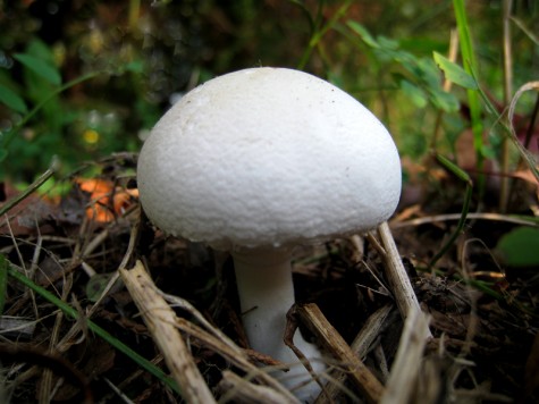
Of the thin stick at <398, 276> and the green leaf at <40, 67>, the one farther from the camera is the green leaf.
In the real world, the longest dimension of the mushroom cap at <267, 163> is about 0.063 m.
To fit around the thin stick at <398, 276>, the fingers should spread 0.006 m.
The segment joining the thin stick at <398, 276> and the grass blade at <95, 329> has a length of 0.083 m.
Relative to the camera, the mushroom cap at <267, 163> sits at a depth of 0.152 m.
